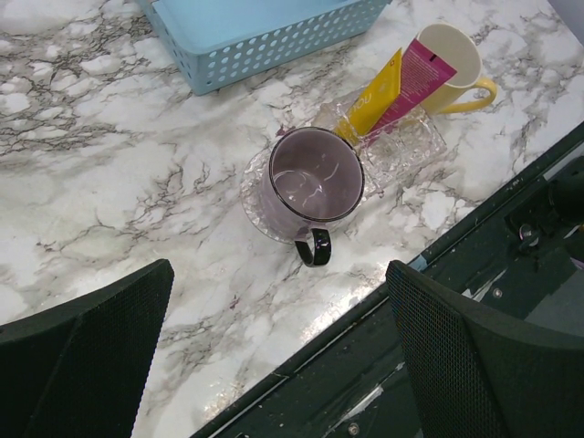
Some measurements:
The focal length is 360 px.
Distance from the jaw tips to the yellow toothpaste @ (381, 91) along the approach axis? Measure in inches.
7.7 in
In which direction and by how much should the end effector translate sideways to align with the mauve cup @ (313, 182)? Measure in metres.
right 0.027 m
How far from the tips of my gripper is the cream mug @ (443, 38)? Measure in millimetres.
373 mm
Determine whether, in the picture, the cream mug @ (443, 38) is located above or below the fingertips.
above
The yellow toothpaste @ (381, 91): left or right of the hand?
right
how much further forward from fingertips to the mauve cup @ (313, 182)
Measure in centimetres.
20.4 cm
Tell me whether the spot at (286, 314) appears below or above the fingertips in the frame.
below
